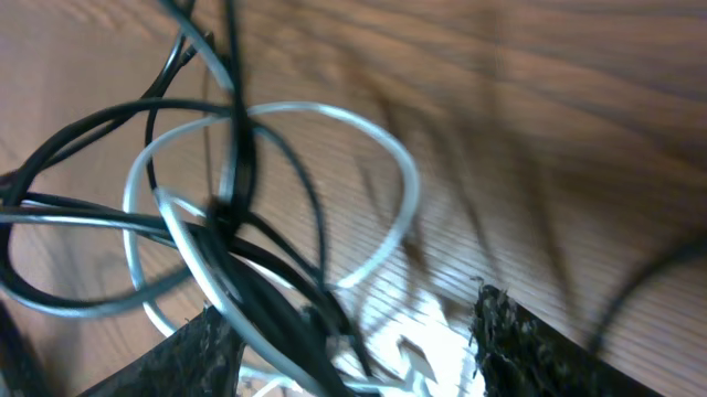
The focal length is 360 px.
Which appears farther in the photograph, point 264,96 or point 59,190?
point 59,190

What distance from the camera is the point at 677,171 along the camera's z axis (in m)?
0.120

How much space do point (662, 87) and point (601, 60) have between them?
2.2 centimetres

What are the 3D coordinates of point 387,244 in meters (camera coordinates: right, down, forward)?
(0.018, 0.023, 0.176)

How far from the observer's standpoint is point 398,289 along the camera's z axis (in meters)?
0.172

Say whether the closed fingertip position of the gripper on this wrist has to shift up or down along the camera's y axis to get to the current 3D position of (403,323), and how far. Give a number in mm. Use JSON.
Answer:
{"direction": "down", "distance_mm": 25}

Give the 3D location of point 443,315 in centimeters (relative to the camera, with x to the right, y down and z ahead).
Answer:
(4.2, 5.3, 15.9)

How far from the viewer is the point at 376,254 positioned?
0.179 metres

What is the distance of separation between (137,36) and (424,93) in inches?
11.20

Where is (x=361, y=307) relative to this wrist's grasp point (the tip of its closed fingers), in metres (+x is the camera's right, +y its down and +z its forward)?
(0.006, 0.021, 0.087)

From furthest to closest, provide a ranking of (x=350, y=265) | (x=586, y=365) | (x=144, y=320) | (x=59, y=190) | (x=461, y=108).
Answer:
(x=59, y=190), (x=144, y=320), (x=350, y=265), (x=461, y=108), (x=586, y=365)

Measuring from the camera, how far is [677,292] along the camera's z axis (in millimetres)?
119

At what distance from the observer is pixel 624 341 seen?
125mm

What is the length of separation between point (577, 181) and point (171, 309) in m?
0.271

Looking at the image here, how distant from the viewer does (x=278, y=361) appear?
0.084m

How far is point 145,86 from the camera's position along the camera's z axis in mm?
305

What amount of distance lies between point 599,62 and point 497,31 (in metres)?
0.042

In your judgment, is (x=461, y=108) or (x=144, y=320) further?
(x=144, y=320)

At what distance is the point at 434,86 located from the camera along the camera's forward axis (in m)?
0.168

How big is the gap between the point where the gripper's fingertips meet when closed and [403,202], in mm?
89

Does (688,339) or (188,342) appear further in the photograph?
(688,339)

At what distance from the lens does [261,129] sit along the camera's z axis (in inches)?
8.95

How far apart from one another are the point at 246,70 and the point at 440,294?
0.185 m

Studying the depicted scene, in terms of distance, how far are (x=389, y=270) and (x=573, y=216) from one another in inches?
3.23

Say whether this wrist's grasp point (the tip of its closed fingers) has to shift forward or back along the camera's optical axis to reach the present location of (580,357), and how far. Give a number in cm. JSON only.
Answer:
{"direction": "back", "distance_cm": 3.1}

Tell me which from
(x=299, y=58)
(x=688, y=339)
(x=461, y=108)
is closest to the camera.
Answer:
(x=688, y=339)

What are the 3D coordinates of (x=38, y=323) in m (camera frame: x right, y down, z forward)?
(-0.351, 0.143, 0.400)
